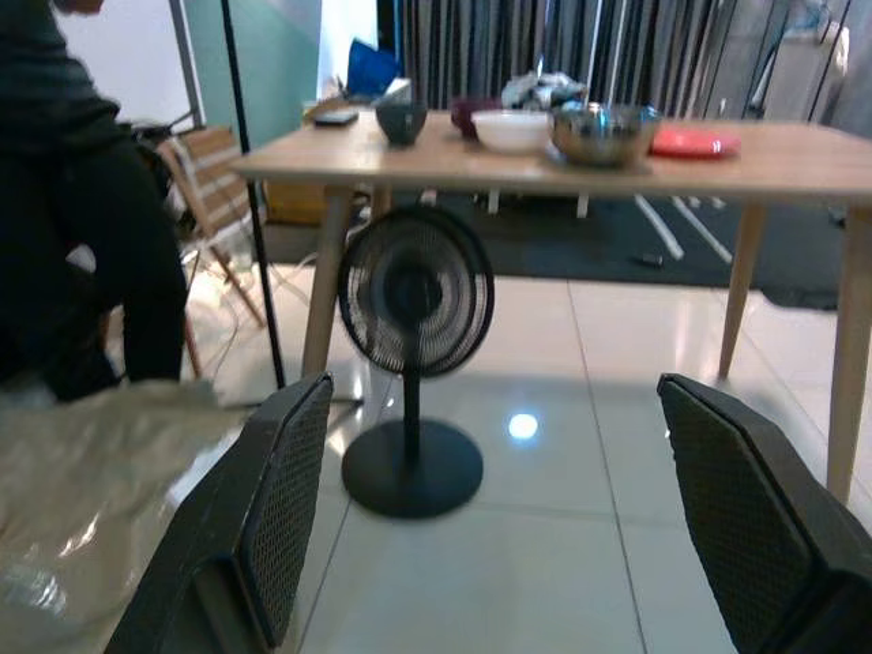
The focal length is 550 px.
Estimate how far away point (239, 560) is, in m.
0.063
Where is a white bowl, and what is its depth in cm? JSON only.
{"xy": [512, 132], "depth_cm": 88.8}
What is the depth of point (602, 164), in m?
0.807
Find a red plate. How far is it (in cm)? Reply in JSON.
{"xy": [691, 143], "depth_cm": 91.8}
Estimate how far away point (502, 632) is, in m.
0.855
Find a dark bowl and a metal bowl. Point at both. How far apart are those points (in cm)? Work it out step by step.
Dark bowl: at (401, 119), depth ~ 88.7 cm
Metal bowl: at (594, 135), depth ~ 77.8 cm
Offset in the image plane ~ 28.7 cm
Depth offset = 88.7 - 77.8 = 10.9 cm
Total distance = sqrt(offset in the image plane**2 + depth offset**2) = sqrt(28.7**2 + 10.9**2) = 30.7 cm
